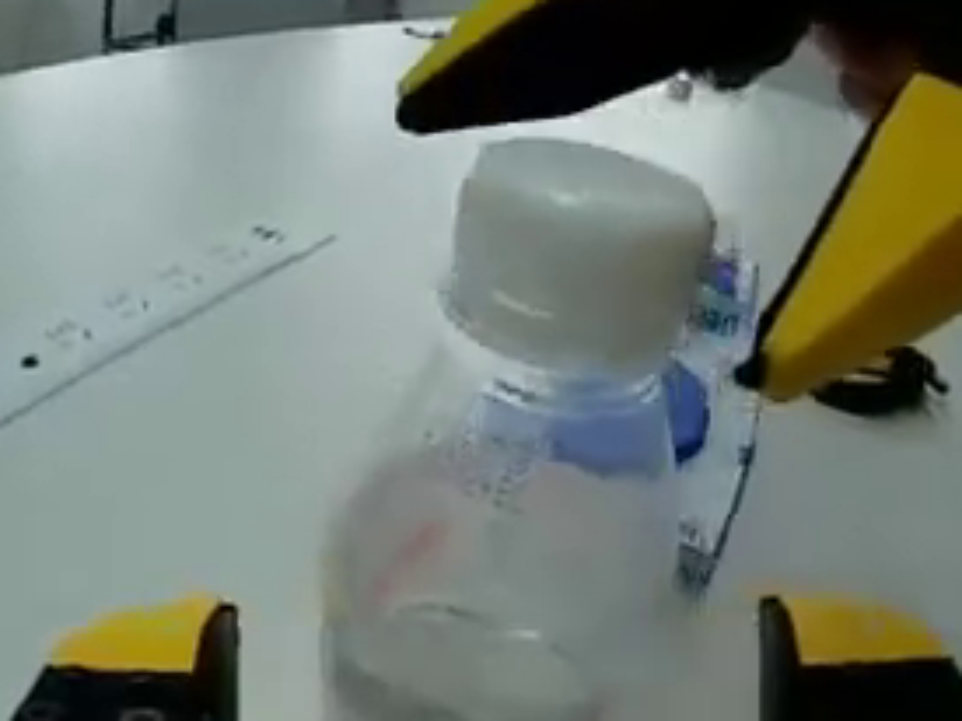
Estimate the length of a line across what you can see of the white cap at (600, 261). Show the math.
Real size ≈ 2.9 cm
Opposite edges: (456, 237), (697, 277)
Size in pixels = √((697 − 456)² + (277 − 237)²) = 244 px
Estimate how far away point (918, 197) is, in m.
0.085
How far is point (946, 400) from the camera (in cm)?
42.1
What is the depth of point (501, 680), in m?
0.094
